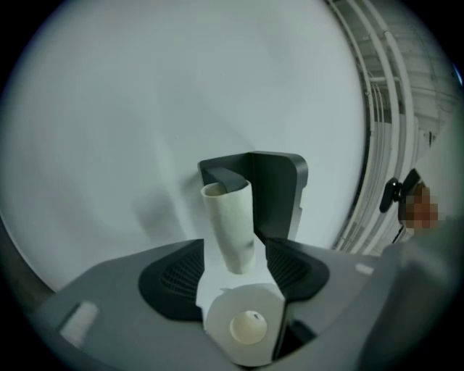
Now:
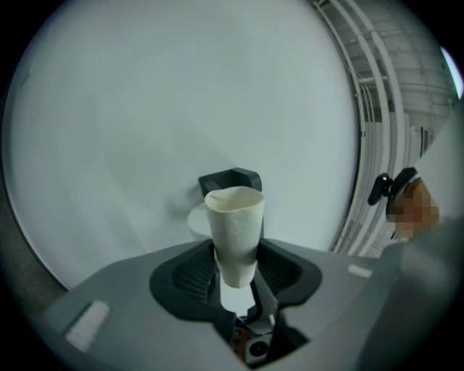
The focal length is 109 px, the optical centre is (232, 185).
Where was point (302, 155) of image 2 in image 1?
[330, 134]
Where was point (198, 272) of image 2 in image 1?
on the gripper
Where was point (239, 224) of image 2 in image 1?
moved
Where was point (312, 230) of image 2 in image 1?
[327, 229]
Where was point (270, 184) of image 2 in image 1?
hidden
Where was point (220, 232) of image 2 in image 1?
on the gripper
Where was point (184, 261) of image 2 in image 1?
on the gripper
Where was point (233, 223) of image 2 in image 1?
moved
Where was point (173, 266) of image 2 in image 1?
on the gripper
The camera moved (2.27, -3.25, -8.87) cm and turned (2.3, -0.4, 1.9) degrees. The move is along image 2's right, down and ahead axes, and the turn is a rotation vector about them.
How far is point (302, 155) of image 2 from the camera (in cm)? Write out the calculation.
In image 1: (330, 134)
Lens distortion: too large to triangulate
Depth by eye ≈ 29.0 cm
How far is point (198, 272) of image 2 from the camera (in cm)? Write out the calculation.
In image 1: it moves with the camera, so can't triangulate
Depth by eye ≈ 6.5 cm
